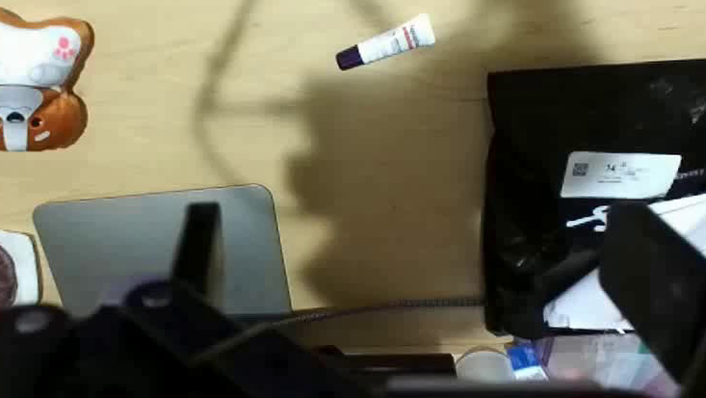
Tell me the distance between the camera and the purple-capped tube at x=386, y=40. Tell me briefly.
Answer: Depth: 60.3 cm.
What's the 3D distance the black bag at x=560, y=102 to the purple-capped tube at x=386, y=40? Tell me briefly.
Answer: Straight line: 15.6 cm.
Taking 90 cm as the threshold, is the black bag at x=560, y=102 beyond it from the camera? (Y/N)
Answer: N
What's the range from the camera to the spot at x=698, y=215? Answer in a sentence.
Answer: The depth is 65.5 cm.
